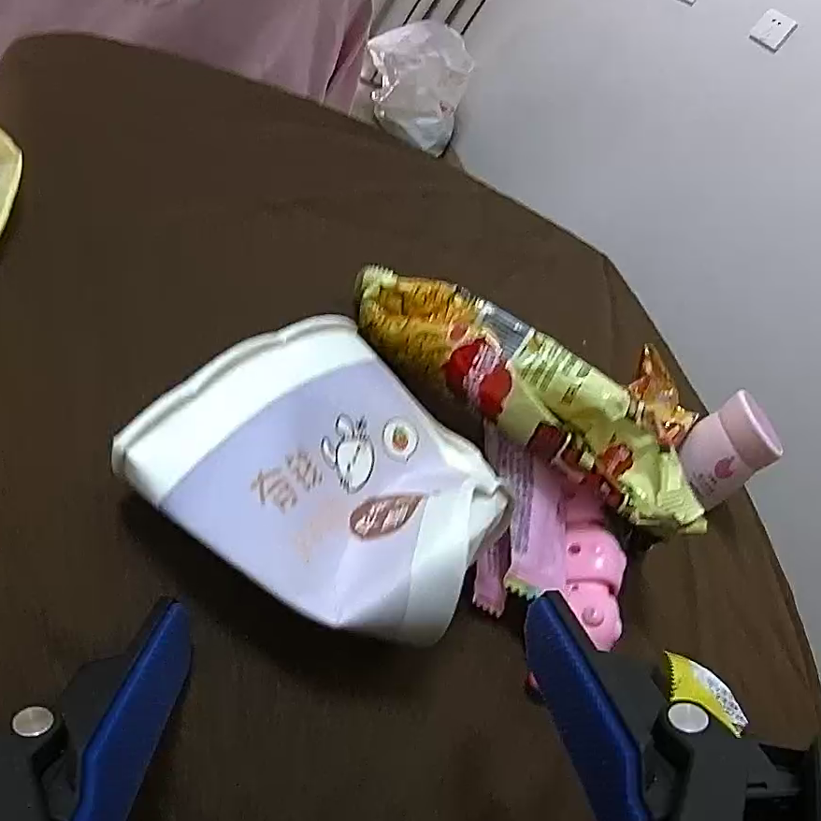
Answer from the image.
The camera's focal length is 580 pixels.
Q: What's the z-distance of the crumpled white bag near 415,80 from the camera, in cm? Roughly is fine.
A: 149
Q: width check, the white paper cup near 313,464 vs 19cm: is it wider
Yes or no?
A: No.
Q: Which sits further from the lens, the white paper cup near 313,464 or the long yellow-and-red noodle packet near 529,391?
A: long yellow-and-red noodle packet
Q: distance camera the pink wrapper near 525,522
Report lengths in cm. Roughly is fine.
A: 18
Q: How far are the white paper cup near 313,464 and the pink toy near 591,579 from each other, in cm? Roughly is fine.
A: 10
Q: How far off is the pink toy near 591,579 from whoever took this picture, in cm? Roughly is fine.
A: 17
